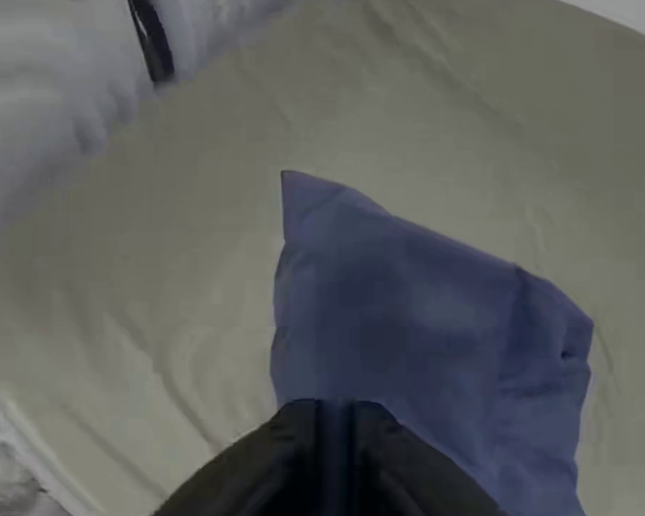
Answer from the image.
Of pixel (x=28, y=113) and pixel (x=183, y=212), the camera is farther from pixel (x=28, y=113).
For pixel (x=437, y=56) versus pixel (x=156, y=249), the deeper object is pixel (x=437, y=56).
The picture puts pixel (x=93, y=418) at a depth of 25 cm.
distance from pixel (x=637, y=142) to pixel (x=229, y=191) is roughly 48 cm
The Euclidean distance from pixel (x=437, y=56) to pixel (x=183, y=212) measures 39 cm.
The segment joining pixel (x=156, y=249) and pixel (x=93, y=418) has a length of 15 cm.
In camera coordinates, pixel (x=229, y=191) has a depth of 36 cm.
